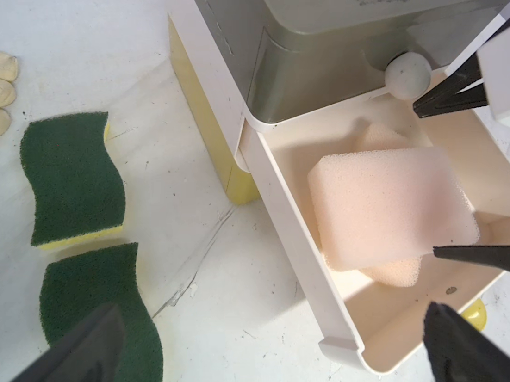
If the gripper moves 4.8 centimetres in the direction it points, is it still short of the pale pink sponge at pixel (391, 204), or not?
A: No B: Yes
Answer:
B
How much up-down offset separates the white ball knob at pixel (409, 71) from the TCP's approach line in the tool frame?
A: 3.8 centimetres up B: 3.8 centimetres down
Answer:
A
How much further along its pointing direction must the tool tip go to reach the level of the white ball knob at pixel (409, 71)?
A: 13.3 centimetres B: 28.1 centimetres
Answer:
A
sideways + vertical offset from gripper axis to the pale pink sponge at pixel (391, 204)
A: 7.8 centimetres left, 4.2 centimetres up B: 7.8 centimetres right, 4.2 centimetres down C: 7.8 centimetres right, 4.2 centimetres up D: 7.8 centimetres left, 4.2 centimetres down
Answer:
B
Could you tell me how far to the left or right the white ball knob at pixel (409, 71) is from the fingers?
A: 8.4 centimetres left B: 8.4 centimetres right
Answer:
B
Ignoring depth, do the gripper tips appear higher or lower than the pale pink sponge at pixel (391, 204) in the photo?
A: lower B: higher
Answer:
A
